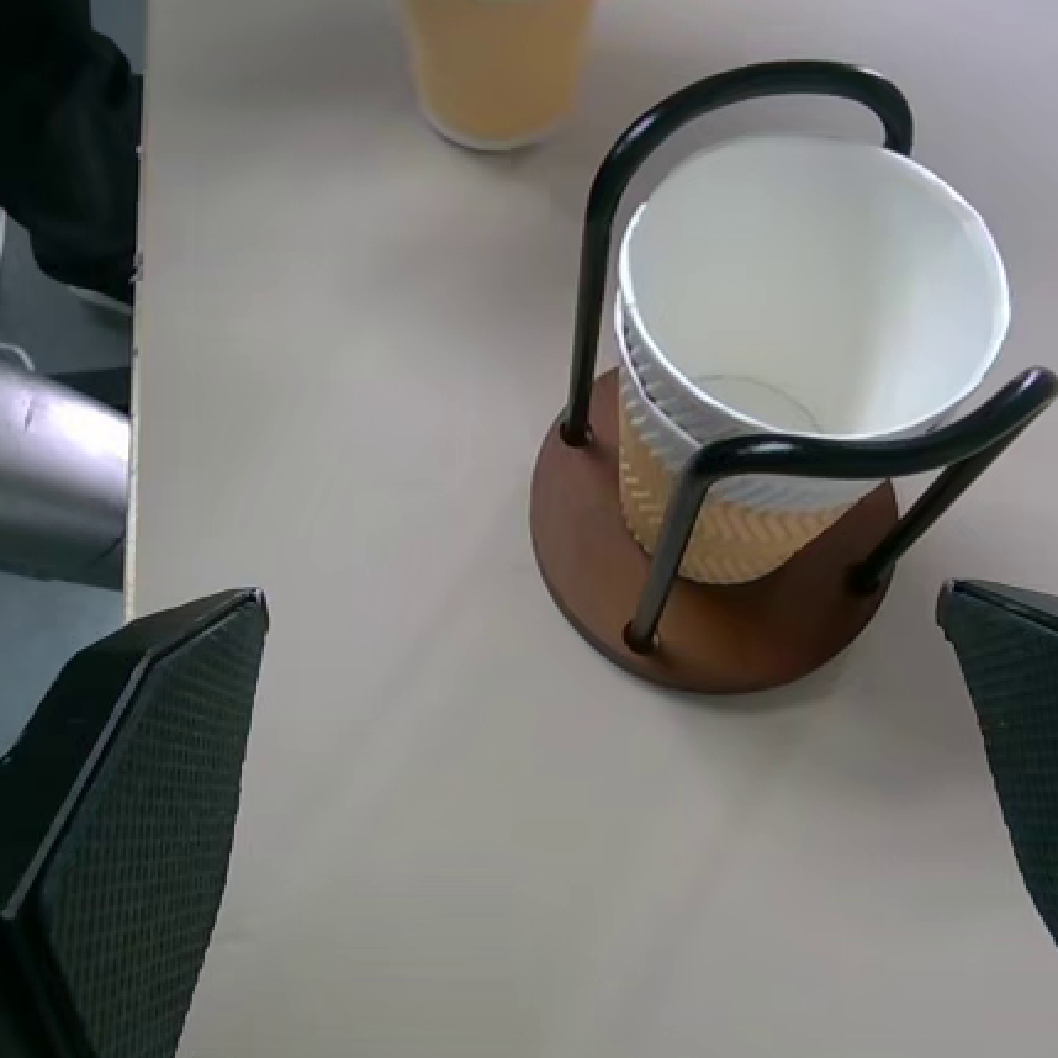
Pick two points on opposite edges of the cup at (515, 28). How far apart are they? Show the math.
Actual size ≈ 5.8 cm
Edges: (408, 28), (588, 28)
Size in pixels = 588 − 408 = 180 px
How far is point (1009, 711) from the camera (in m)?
0.091
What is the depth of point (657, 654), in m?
0.268
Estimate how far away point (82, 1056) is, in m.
0.063
